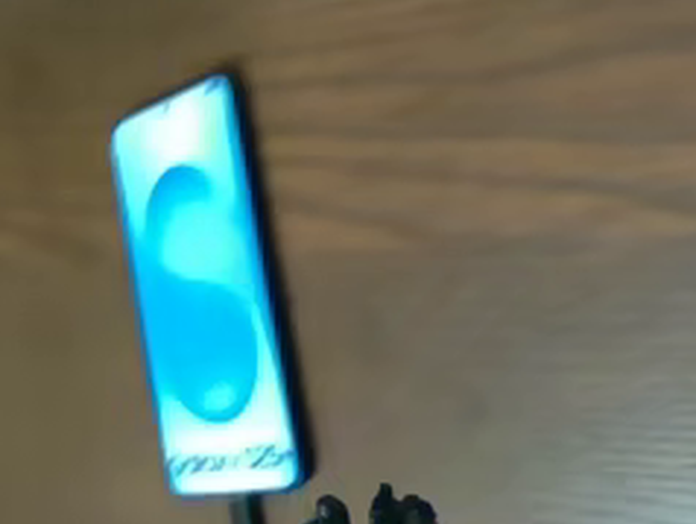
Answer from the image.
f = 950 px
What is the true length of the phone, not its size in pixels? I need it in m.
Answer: Best guess, 0.155 m.
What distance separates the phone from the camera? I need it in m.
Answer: The depth is 0.361 m.
